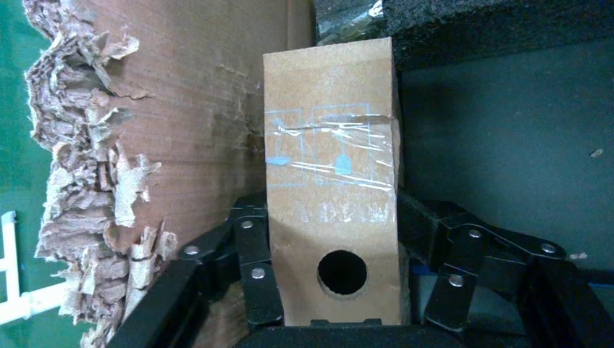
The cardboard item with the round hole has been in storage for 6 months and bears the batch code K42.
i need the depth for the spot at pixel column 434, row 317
78 millimeters
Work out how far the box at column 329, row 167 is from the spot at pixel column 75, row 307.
95 millimeters
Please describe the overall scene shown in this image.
A brown cardboard object with a dark round hole, faint blue markings and shiny clear tape stands between the black jaws of a gripper. To its left is a larger piece of cardboard with a badly torn, ragged edge, beyond which a green surface is visible. Dark surfaces and a black, foam-like block occupy the right side.
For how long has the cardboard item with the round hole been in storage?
The cardboard item has been in storage for 6 months.
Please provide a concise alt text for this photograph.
A black gripper is positioned around a small brown cardboard piece with a round hole and clear tape.
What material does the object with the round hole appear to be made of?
Brown cardboard
